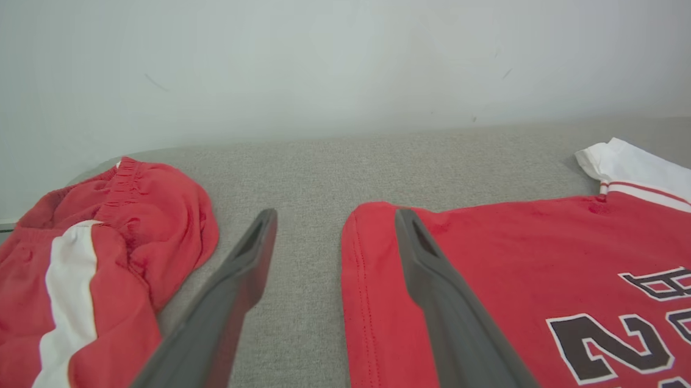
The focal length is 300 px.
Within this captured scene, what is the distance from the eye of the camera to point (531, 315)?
8.24 inches

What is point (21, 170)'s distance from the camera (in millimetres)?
500

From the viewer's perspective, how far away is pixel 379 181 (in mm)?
301

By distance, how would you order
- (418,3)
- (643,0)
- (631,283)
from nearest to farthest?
(631,283) < (418,3) < (643,0)

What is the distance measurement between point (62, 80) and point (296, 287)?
482 mm

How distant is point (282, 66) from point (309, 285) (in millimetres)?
345

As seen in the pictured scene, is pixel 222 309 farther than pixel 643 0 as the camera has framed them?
No

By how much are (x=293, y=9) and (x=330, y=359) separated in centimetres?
40.6

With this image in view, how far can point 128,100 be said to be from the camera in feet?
1.444

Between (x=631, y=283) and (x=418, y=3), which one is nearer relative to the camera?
(x=631, y=283)

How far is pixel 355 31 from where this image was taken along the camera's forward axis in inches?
16.47

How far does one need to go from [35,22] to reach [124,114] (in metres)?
0.156

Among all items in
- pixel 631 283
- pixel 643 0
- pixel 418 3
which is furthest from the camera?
pixel 643 0

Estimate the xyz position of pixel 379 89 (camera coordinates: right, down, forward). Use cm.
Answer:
(5.5, -17.4, 49.3)

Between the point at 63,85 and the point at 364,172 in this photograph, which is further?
the point at 63,85

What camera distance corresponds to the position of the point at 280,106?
48.8 cm

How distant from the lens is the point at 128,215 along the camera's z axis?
0.238 meters

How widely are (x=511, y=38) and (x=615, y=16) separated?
17.0cm

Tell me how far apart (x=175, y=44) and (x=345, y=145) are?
0.282 meters

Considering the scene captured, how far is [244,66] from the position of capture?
0.431 m

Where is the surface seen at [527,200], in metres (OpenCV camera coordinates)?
(0.170, 0.006, 0.285)

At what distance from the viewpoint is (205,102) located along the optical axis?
18.25 inches

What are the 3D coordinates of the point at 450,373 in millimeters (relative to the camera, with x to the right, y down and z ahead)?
(21, 37, 63)
